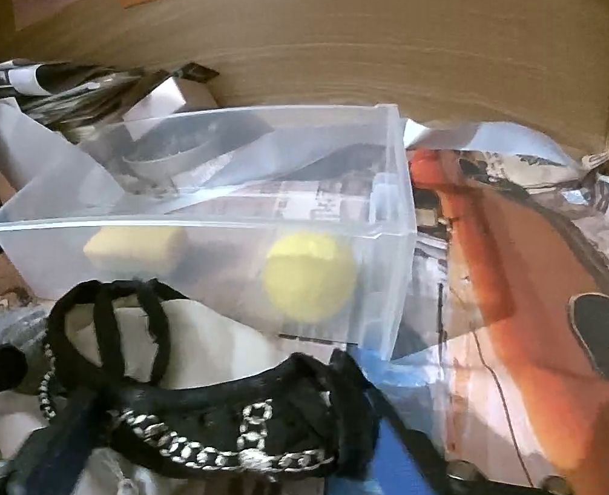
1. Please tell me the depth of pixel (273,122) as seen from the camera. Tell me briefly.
281 mm from the camera.
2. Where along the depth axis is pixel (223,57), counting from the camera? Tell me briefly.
Close to 355 mm.
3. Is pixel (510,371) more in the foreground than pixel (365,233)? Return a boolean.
false
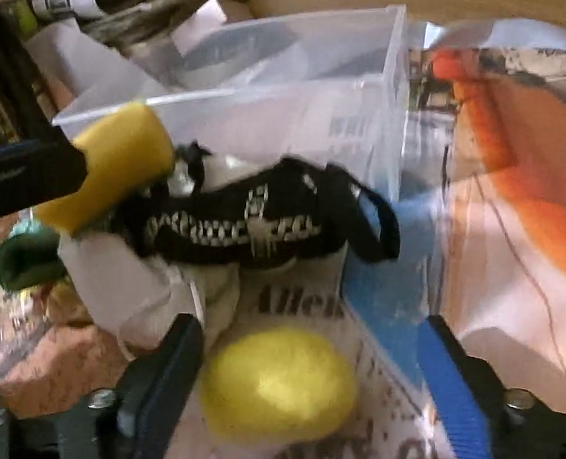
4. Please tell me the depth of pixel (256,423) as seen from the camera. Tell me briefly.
99 mm from the camera.
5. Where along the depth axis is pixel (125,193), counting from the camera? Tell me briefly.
Close to 156 mm.
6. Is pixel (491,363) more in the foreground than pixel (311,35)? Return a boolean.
true
